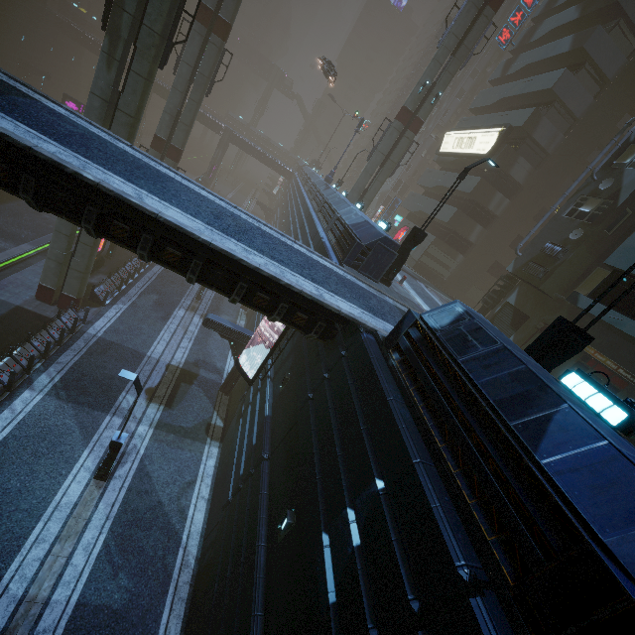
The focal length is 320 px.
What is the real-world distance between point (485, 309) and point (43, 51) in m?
68.9

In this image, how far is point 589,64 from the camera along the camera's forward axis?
971 inches

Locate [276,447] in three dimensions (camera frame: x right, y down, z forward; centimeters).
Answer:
(-145, 459, 1117)

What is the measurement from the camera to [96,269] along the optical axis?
23.7 metres

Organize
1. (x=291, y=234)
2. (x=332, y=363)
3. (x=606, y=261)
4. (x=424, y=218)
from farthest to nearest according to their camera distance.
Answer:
(x=424, y=218)
(x=291, y=234)
(x=606, y=261)
(x=332, y=363)

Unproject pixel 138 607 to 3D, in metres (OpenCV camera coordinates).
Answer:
(-6.13, 9.94, 10.88)

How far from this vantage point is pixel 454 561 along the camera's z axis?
4.09 m

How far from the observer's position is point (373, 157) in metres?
26.7

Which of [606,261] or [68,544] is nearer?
[68,544]

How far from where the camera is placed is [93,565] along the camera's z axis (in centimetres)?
1111

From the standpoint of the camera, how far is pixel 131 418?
53.0 feet

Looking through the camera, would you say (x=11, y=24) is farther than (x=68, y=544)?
Yes

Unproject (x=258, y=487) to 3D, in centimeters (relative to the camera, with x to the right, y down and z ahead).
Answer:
(-194, 558, 1041)

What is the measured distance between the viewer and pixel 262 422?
1292cm

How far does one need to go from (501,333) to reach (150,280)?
27.1m

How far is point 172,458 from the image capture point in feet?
51.4

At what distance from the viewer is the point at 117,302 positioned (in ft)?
73.9

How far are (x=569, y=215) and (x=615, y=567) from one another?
20256mm

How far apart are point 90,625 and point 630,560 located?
14272 millimetres

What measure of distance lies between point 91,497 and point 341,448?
38.0ft

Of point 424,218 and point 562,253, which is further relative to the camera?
point 424,218

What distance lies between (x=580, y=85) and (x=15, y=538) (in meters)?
42.4

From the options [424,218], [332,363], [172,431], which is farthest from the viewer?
[424,218]
